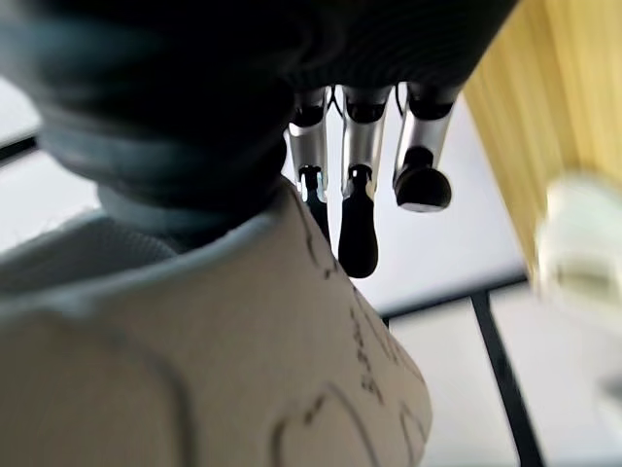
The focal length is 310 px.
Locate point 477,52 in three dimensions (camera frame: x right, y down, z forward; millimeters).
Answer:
(40, -44, 67)

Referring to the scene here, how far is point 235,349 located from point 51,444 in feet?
0.09

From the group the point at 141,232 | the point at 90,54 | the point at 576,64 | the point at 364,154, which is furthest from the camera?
the point at 576,64

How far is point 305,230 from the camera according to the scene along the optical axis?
7.4 cm

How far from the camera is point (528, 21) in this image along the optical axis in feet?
0.75

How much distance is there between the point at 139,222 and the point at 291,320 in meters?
0.04

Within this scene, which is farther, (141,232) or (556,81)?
(556,81)

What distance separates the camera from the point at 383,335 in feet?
0.29

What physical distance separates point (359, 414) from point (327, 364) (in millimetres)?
15

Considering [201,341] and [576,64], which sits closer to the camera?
[201,341]

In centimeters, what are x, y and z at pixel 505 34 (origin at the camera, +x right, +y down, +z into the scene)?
(16.4, -17.0, 23.8)

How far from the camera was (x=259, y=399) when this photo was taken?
0.05 metres

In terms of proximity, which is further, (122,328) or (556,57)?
(556,57)

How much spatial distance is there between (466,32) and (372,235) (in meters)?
0.09

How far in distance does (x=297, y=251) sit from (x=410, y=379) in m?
0.06

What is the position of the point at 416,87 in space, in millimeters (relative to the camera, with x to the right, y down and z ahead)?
(36, -50, 94)

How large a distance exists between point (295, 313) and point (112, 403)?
0.04 metres

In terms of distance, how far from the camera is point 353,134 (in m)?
0.13

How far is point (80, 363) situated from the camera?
1.58 inches

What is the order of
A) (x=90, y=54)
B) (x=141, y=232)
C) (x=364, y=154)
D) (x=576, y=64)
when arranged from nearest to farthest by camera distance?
(x=90, y=54), (x=141, y=232), (x=364, y=154), (x=576, y=64)

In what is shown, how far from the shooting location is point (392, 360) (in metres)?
0.09

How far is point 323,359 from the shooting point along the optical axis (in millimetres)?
66

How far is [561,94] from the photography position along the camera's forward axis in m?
0.26
